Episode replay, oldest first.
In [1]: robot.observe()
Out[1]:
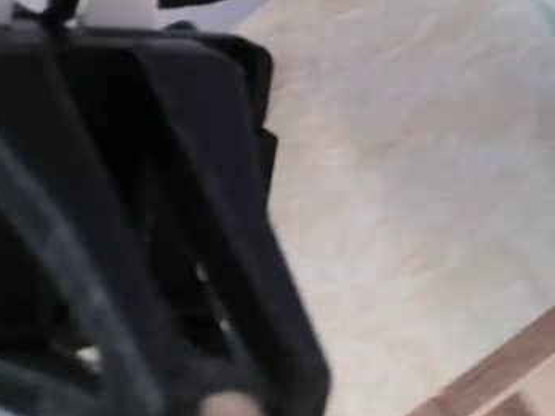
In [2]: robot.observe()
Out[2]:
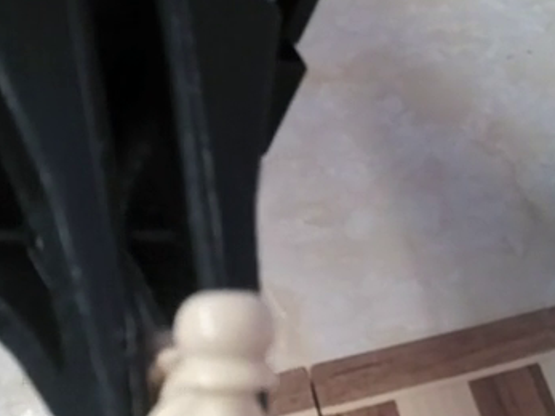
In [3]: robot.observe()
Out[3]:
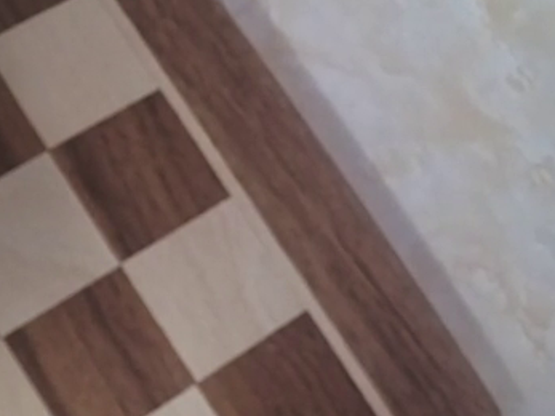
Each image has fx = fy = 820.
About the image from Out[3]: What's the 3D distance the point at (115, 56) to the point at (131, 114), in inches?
The distance from the point at (115, 56) to the point at (131, 114) is 0.6 inches.

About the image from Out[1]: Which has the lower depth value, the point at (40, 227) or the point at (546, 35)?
For the point at (40, 227) versus the point at (546, 35), closer to the camera is the point at (40, 227).

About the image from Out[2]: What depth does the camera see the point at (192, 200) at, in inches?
Measured from the camera, the point at (192, 200) is 4.8 inches away.

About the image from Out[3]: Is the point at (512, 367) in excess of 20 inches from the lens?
No.

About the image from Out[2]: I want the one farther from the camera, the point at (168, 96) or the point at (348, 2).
Out of the point at (168, 96) and the point at (348, 2), the one further from the camera is the point at (348, 2).

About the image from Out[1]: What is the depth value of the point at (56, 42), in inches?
The distance between the lens and the point at (56, 42) is 5.9 inches.

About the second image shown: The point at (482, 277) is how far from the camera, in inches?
In camera coordinates, the point at (482, 277) has a depth of 14.6 inches.

